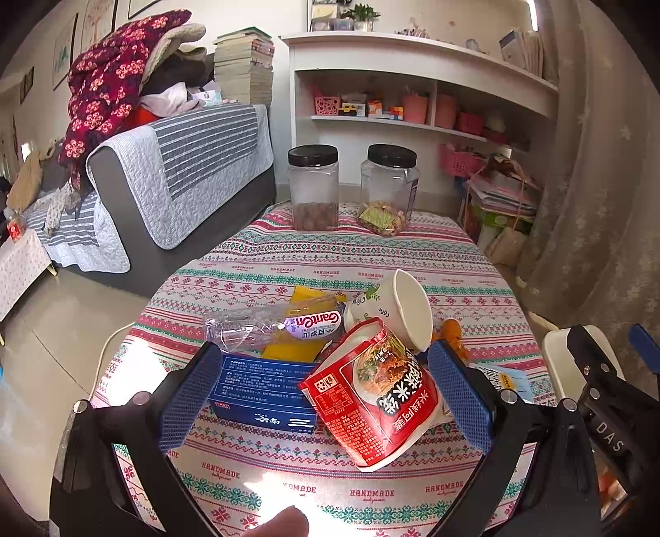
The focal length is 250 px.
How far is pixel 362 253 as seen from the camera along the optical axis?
45.3 centimetres

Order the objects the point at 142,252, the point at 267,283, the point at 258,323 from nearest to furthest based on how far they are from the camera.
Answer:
the point at 258,323, the point at 267,283, the point at 142,252

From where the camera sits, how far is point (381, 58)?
530mm

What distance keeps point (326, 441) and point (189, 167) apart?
2.233ft

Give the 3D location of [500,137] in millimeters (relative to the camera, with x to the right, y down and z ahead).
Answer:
(714, -555, 746)

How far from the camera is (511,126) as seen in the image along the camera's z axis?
2.338 feet

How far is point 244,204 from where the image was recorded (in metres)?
0.92

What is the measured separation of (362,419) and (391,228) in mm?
401

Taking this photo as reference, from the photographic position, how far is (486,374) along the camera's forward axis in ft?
0.68

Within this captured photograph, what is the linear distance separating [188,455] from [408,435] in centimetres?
21.3

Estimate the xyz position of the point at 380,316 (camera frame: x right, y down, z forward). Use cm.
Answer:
(5.4, 4.2, 24.3)

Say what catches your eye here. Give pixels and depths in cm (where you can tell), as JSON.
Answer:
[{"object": "yellow wrapper", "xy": [287, 349], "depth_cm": 29.2}, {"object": "blue box", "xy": [263, 393], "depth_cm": 21.1}, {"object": "tipped white paper cup", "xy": [399, 310], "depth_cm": 22.3}, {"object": "squashed clear bottle", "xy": [272, 327]}, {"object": "red noodle cup", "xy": [375, 393], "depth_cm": 16.1}]

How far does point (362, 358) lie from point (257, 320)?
0.15 meters

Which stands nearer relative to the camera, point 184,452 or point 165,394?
point 165,394

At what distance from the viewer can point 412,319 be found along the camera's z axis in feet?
0.83

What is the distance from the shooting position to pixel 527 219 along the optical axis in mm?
700

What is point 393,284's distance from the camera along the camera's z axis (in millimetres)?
228

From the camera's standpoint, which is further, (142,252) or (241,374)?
(142,252)
